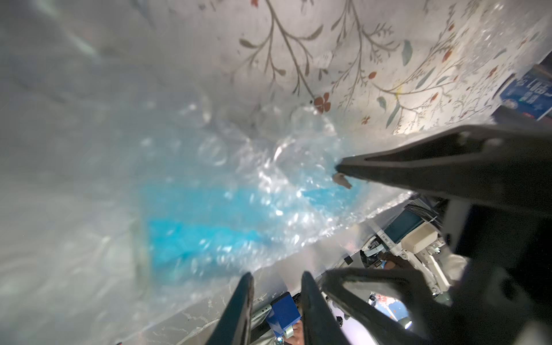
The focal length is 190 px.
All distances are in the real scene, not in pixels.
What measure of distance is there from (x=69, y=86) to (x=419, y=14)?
198mm

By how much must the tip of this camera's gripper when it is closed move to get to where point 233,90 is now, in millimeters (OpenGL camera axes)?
(-22, 90, -4)

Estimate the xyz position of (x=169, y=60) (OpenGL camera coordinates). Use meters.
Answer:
(-0.043, 0.042, -0.078)

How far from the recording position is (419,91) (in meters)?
0.203

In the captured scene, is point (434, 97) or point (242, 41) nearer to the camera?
point (242, 41)

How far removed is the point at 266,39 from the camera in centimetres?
9.1

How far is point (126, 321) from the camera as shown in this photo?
6.12 inches

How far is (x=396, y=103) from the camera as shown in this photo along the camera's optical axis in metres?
0.194

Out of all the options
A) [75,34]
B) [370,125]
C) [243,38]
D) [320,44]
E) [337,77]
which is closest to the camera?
[75,34]

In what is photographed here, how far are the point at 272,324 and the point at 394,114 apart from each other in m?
0.575

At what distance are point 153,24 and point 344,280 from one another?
6.32 inches

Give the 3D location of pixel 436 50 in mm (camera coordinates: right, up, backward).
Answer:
(143, 101, -171)

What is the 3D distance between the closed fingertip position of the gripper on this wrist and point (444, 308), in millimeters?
106

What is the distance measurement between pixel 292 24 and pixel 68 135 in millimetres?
106

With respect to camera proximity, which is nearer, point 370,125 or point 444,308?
point 444,308

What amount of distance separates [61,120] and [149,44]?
0.043 meters

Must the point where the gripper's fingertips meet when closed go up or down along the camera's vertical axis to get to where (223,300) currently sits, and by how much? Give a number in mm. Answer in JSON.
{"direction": "down", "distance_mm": 137}

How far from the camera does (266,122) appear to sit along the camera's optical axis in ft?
0.405

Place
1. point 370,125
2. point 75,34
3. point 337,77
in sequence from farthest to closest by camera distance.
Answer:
point 370,125
point 337,77
point 75,34

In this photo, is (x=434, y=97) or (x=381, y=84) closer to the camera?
(x=381, y=84)

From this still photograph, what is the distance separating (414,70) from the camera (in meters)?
0.174

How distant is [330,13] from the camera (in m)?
0.100

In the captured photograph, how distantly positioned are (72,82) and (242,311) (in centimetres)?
9.7

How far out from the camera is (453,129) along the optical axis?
97 millimetres

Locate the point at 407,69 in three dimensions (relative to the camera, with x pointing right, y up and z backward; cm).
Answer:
(11.3, 8.3, -16.6)

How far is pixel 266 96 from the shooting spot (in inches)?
4.40

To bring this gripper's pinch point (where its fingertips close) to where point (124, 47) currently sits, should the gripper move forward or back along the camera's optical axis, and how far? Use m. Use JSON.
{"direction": "back", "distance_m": 0.027}
